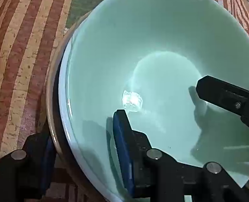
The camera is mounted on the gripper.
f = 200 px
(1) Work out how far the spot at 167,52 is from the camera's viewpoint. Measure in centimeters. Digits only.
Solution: 15.8
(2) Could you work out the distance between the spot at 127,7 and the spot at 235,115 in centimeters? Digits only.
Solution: 12.3
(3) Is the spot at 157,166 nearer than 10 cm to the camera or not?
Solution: Yes.
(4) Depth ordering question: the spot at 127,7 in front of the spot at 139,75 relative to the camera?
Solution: Yes.
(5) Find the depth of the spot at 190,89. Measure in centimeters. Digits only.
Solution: 16.1
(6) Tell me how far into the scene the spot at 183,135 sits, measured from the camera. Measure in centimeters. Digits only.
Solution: 15.4
